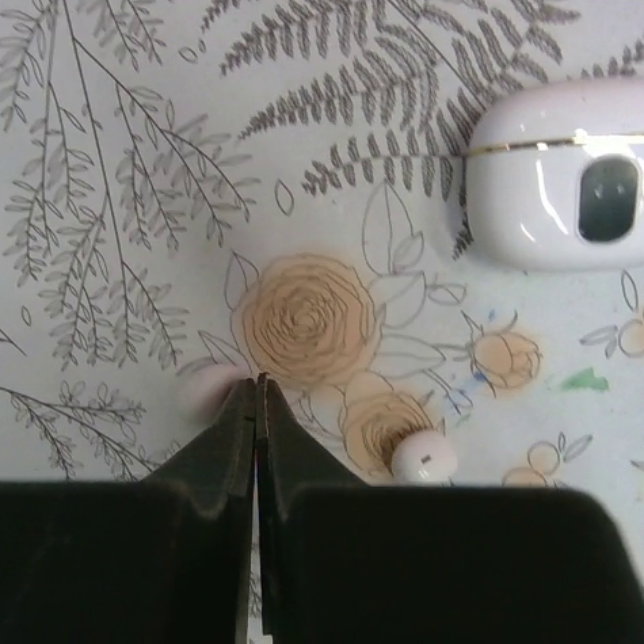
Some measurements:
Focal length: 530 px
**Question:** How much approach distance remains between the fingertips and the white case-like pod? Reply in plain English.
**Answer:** About 22 mm, forward only.

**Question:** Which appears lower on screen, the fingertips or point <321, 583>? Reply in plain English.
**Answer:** Point <321, 583> is lower in the shot.

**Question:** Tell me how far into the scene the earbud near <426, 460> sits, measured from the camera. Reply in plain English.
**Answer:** Around 146 mm.

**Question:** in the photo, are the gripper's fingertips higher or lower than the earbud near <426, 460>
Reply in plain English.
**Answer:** The gripper's fingertips are higher in the photo.

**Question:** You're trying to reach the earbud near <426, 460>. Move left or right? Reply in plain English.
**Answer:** I'd say right.

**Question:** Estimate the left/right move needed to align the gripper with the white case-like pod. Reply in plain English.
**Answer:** 73 mm to the right, approximately.

